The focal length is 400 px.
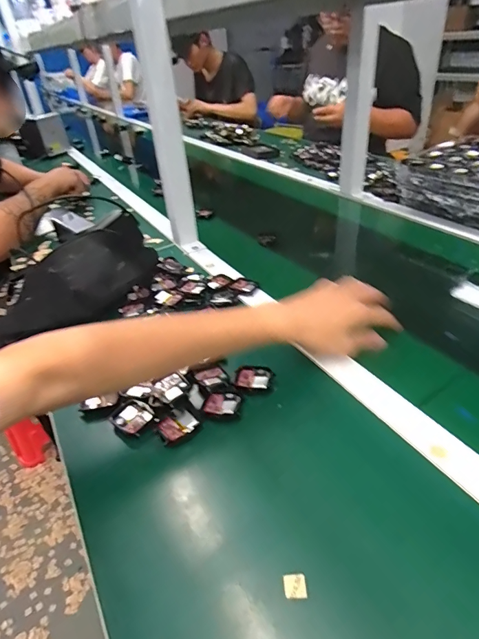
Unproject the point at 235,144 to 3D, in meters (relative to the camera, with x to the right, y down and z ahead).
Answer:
(-0.014, -0.652, 1.486)

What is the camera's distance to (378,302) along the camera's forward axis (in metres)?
0.519

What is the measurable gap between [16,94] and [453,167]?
1236 millimetres

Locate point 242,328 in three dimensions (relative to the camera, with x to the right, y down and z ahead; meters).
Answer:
(0.003, 0.010, 0.420)

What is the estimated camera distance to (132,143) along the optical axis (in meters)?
2.223

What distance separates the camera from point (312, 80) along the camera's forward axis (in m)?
1.501

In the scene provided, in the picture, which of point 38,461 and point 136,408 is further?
point 38,461

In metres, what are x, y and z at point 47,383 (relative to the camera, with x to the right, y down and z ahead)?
(-0.166, 0.055, 0.343)

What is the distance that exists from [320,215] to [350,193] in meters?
0.686

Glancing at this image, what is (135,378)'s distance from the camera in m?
0.400

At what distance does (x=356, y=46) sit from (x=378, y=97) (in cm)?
74.3

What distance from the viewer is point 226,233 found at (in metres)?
0.973

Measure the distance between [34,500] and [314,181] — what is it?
1.239 m

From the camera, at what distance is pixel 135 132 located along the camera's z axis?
6.788 feet

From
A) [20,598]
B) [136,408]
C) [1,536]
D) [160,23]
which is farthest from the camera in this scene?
[1,536]

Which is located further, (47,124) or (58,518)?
(47,124)

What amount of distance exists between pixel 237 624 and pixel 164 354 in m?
0.225

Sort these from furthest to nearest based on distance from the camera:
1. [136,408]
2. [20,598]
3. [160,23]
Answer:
[20,598] > [160,23] > [136,408]

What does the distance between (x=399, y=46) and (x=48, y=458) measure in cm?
182.8

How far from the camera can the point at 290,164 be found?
1.243 m

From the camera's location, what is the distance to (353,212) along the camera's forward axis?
3.229ft

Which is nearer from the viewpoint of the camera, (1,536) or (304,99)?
(1,536)

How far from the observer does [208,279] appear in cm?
66.2
